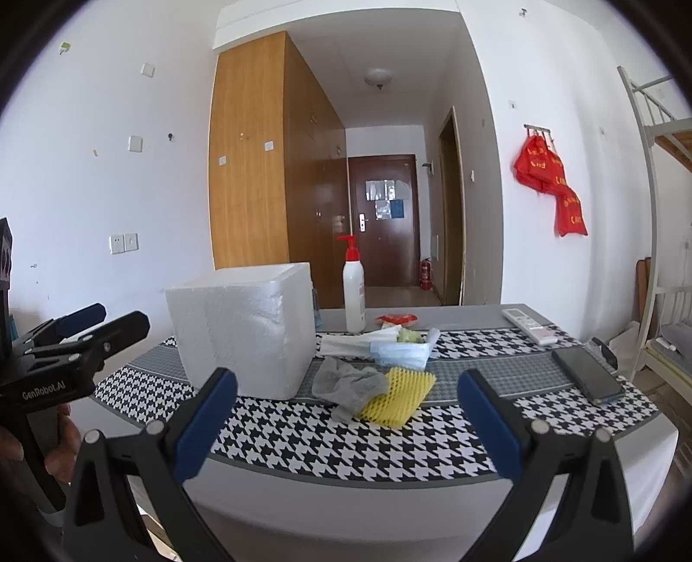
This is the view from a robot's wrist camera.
Input: How far is the point at [284, 212] from me, looking through this camera? Use cm. A rough figure will do.
Output: Approx. 154 centimeters
Input: In this picture, how far from the camera is the point at [291, 127]? Use cm. A rough figure will do.
Output: Approx. 153 centimeters
Input: Of the two, the point at [183, 174] and the point at [424, 106], which is closest to the camera?
Output: The point at [183, 174]
Input: Guess how far the point at [514, 193] is from the lens. Use cm. A rough figure will do.
Output: Approx. 118 centimeters
